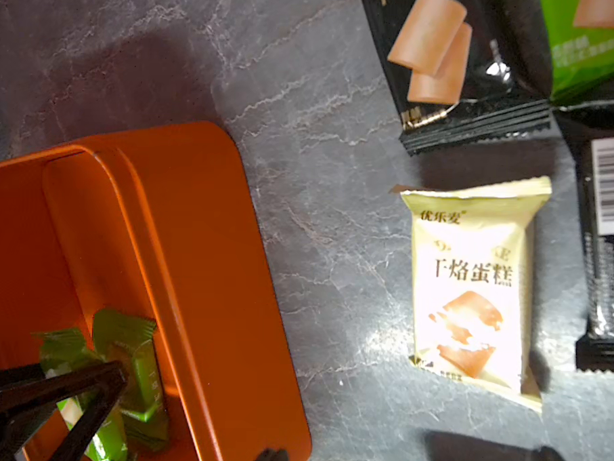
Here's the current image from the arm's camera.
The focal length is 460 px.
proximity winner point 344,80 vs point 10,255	Point 344,80
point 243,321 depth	225 mm
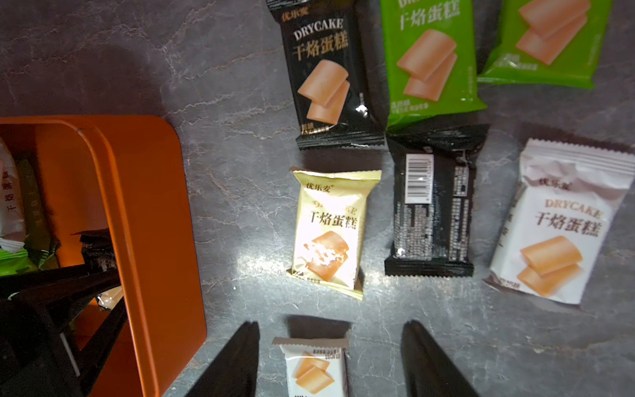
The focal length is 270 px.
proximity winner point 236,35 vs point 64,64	Point 236,35
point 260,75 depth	173 mm
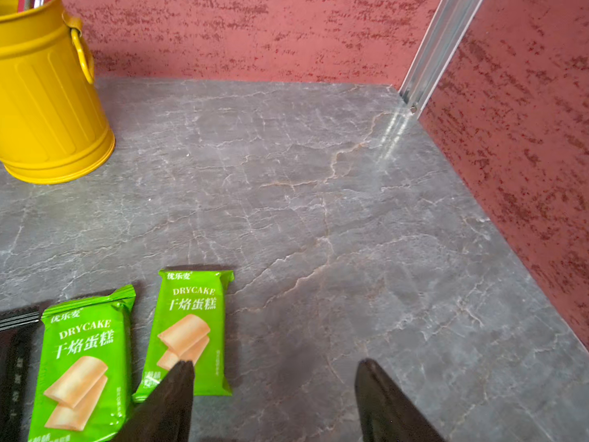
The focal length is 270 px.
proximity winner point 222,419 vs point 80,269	Point 222,419
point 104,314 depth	155 mm
